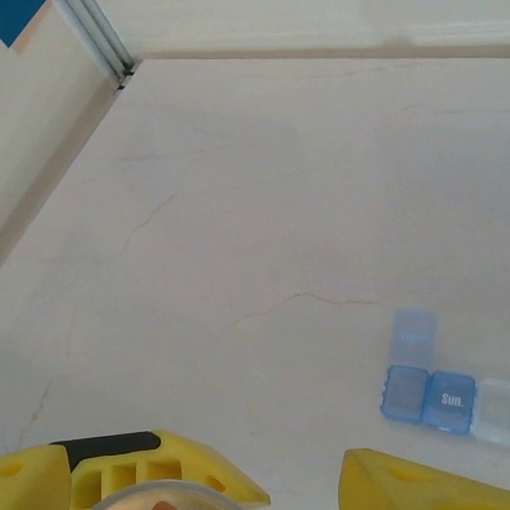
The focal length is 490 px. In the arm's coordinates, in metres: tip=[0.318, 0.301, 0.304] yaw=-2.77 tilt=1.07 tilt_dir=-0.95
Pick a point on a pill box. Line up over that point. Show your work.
Pill box: at (479, 406)
Spot straight below the gripper: (230, 483)
Gap right in the picture ≈ 0.079 m
Gap up in the picture ≈ 0.084 m
Picture right, in the arm's axes = (cos(yaw), sin(yaw)) = (cos(-2.77), sin(-2.77)) = (-0.932, -0.363)
Picture up, in the arm's axes = (-sin(yaw), cos(yaw)) = (0.363, -0.932)
Move = gap right × picture right + gap up × picture up = 0.079 × (-0.932, -0.363) + 0.084 × (0.363, -0.932) = (-0.043, -0.107) m
Goal = tip + move = (0.318, 0.301) + (-0.043, -0.107) = (0.275, 0.194) m
Distance to move = √((-0.043)² + (-0.107)²) = 0.115 m
Lined up already (within 0.02 m)? 0.115 ≥ 0.02, so no
